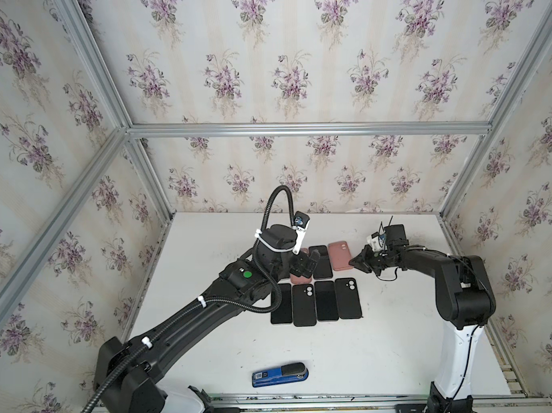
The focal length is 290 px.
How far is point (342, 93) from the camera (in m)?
0.948
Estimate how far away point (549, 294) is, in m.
0.800
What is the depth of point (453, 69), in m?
0.885
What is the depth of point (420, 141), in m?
1.068
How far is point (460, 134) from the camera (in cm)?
103.6
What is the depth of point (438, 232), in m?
1.199
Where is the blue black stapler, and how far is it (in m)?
(288, 371), 0.783 m
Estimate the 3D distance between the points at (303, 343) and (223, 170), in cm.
71.2
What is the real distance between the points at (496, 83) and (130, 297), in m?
1.368
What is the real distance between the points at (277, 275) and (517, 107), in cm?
92.4
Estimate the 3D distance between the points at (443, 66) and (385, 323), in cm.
81.2
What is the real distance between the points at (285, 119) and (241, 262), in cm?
65.5
